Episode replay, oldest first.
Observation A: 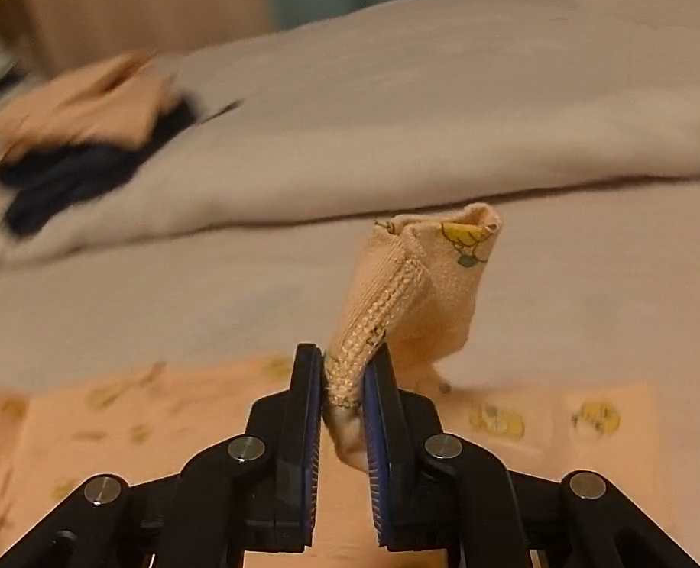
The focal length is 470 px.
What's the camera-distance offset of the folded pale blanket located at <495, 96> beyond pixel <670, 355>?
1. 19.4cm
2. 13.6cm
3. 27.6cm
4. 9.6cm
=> 1.
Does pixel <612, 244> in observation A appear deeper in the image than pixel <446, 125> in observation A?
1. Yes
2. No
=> 2.
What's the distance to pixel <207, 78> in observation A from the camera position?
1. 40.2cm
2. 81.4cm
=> 2.
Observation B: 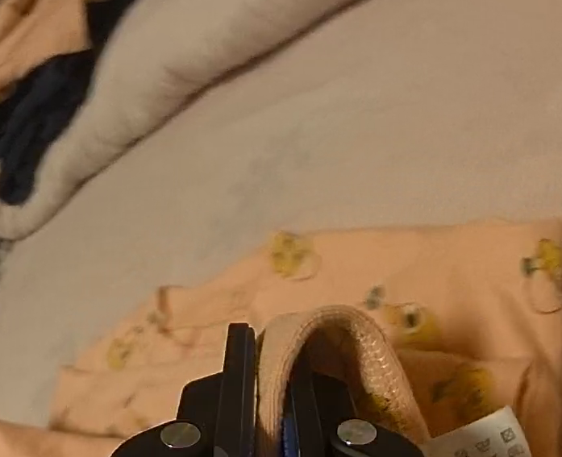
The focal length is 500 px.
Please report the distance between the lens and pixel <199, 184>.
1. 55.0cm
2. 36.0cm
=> 2.
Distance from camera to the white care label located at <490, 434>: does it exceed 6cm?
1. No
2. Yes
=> 2.
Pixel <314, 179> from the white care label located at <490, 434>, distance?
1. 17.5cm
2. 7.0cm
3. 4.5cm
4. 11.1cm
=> 1.
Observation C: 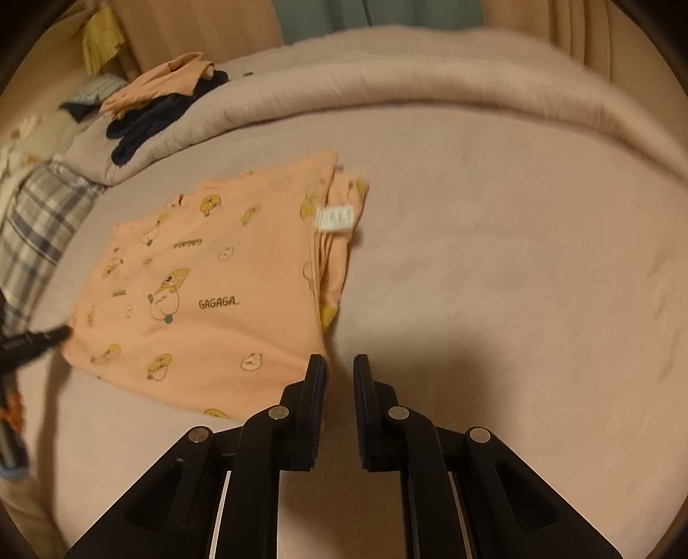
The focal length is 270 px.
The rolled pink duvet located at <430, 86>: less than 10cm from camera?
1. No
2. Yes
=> 1.
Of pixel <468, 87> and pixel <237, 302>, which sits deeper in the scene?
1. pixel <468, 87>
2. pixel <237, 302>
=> 1.
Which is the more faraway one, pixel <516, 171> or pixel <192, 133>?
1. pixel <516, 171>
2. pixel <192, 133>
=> 2.
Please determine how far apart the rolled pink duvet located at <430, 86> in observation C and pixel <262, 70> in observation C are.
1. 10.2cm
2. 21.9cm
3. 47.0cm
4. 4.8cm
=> 3.
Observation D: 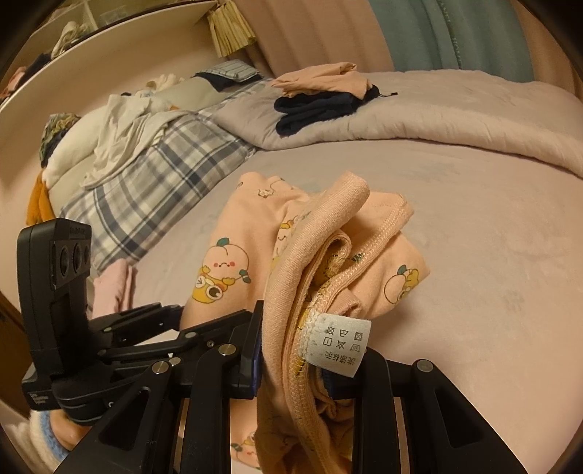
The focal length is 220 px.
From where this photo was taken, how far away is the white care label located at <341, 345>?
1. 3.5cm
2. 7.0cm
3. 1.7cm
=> 2.
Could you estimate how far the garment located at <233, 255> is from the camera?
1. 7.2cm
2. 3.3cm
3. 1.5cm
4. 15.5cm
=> 4.
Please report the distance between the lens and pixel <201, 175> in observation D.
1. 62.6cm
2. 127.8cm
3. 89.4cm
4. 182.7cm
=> 1.
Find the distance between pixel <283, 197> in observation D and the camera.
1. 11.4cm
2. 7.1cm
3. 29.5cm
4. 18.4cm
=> 4.
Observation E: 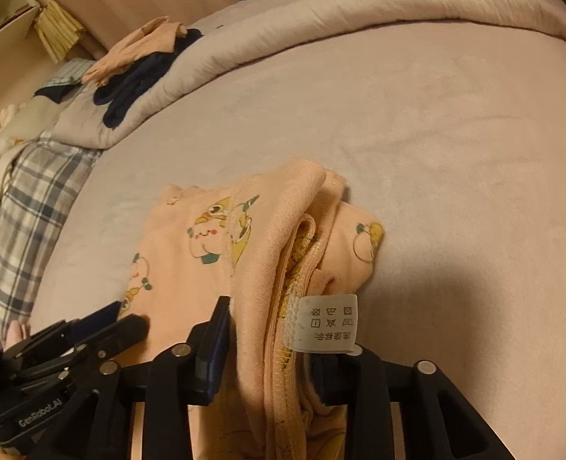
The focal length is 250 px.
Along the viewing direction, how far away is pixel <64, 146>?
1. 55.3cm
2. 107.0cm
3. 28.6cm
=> 1.
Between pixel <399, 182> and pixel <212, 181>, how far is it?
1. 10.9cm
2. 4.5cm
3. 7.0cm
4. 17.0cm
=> 4.
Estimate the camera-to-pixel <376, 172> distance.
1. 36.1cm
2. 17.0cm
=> 2.
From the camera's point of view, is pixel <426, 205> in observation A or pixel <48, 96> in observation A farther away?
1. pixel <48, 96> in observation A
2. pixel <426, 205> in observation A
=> 1.
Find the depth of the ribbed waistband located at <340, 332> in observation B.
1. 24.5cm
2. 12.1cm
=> 2.
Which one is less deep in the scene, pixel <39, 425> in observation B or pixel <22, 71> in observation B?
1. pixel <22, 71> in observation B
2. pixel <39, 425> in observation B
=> 2.
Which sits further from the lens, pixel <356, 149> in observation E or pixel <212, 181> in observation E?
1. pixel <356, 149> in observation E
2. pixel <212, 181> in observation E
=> 2.
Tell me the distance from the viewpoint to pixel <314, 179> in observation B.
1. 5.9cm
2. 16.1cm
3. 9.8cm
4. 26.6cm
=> 4.
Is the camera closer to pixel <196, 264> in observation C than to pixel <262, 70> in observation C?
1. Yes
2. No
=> 1.
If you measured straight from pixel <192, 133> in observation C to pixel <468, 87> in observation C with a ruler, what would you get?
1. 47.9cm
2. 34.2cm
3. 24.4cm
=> 1.
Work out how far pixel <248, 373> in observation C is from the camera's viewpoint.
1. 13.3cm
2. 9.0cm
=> 1.
